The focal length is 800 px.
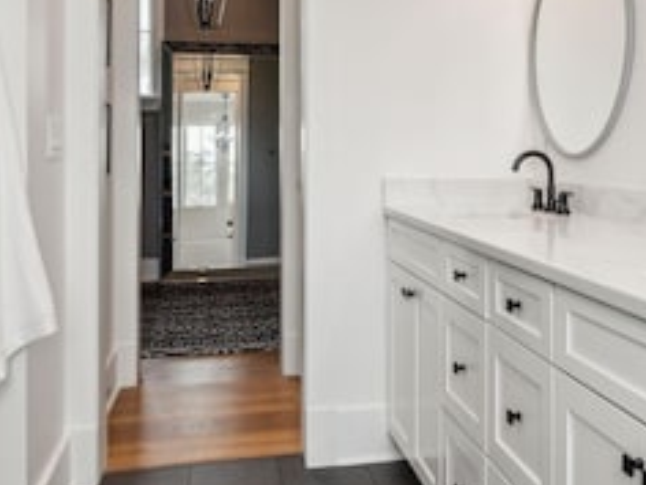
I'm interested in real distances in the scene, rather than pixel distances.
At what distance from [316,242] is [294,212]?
2.97ft

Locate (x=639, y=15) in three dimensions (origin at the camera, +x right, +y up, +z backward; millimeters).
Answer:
(953, 682, -2219)

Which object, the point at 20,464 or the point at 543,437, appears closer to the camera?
the point at 543,437

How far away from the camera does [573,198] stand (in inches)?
104

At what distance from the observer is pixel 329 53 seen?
2857mm

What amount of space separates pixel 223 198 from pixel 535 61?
5158mm

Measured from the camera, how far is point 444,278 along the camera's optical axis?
2260mm

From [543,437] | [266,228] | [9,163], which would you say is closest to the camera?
[543,437]

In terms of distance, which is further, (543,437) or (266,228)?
(266,228)

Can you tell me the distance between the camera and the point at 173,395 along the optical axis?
391 cm

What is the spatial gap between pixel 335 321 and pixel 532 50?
1256mm

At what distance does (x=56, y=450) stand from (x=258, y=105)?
17.4 feet

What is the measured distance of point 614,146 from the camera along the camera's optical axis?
238cm

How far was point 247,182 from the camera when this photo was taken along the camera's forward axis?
7.78 m

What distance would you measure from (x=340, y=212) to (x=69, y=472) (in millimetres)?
1202

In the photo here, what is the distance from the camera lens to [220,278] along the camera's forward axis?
24.2 ft

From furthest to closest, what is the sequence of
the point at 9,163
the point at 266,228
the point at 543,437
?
the point at 266,228 → the point at 9,163 → the point at 543,437

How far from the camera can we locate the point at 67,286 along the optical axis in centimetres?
283

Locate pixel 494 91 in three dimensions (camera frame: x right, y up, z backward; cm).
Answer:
(67, 59, -297)

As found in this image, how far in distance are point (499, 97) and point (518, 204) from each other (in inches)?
16.5

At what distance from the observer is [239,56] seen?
7.39 meters

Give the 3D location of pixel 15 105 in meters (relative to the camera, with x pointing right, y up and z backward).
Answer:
(-0.77, 0.36, -2.13)
